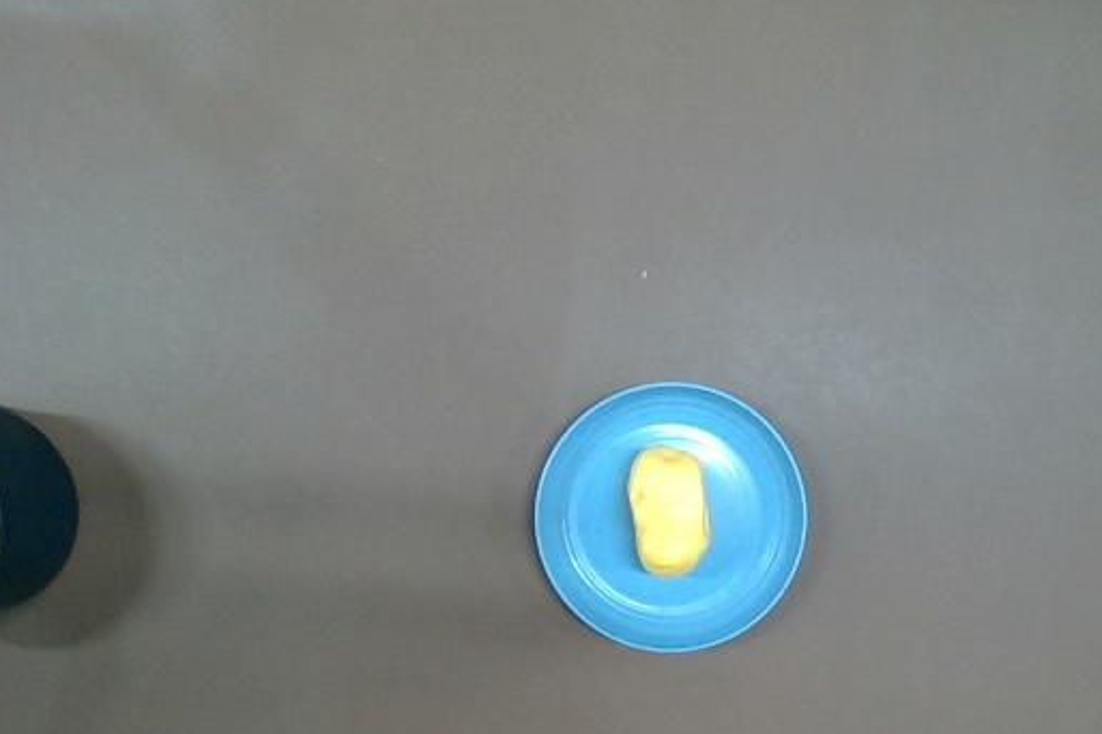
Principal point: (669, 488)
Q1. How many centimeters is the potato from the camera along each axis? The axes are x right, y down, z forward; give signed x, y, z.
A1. (0.0, 1.5, 57.5)

